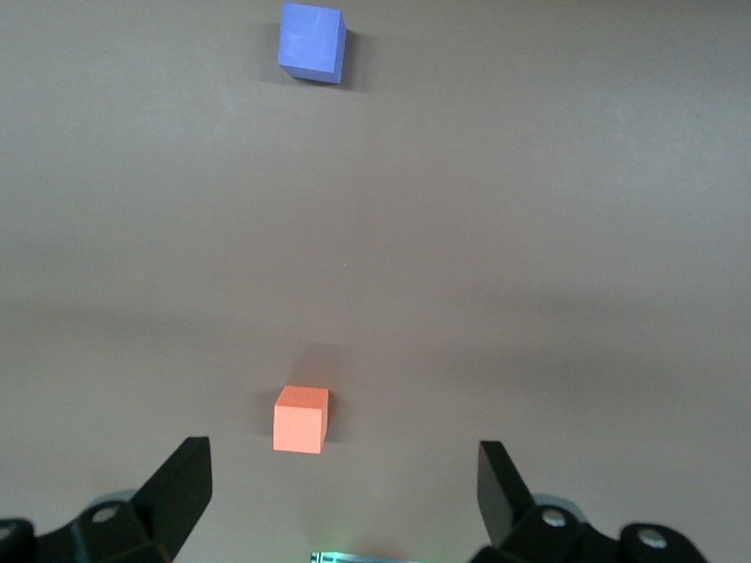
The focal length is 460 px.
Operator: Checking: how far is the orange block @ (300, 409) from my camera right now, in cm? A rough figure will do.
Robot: Depth: 57 cm.
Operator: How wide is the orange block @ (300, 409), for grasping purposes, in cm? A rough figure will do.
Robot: 6 cm wide.
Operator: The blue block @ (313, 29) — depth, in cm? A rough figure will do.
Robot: I'd estimate 46 cm.
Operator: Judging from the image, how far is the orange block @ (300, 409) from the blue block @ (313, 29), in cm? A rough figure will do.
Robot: They're about 43 cm apart.
